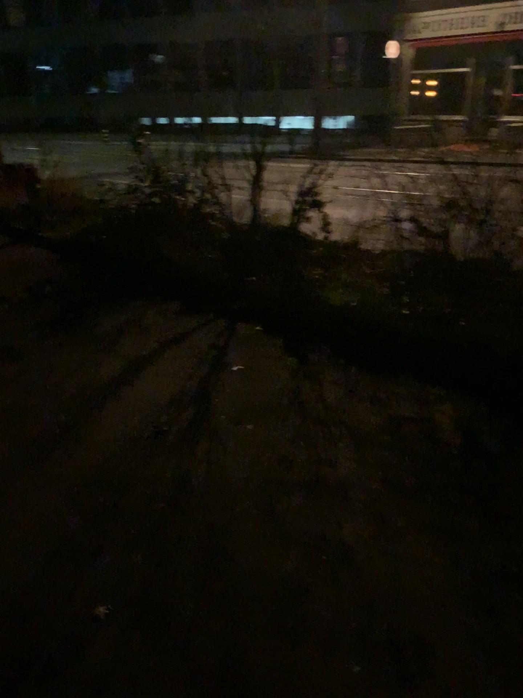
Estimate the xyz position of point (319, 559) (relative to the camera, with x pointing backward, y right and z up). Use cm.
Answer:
(-197, 20, -74)

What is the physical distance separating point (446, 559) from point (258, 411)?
4.15 feet

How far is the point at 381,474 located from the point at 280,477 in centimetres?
42

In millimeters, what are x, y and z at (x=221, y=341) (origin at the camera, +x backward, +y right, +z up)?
(-3957, -273, 4)

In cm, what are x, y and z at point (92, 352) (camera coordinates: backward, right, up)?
(-385, -112, -7)

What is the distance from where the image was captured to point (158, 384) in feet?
10.9

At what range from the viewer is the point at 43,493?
2.37 m

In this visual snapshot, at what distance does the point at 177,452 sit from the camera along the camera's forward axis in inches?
104

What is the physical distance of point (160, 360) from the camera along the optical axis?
12.0ft

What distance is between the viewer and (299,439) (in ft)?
8.89

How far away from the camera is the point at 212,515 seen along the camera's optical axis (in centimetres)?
220

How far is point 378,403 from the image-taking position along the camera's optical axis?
302 cm

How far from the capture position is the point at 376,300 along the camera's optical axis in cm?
385

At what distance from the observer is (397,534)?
6.80 ft
